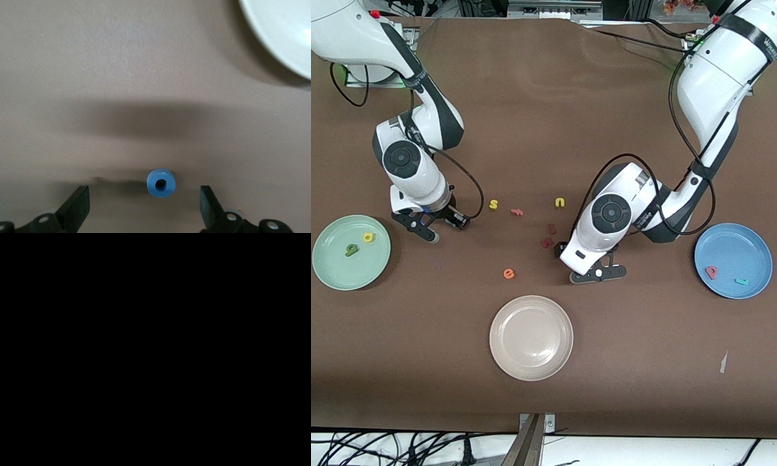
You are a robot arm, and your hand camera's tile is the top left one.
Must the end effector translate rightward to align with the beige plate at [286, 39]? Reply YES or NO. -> YES
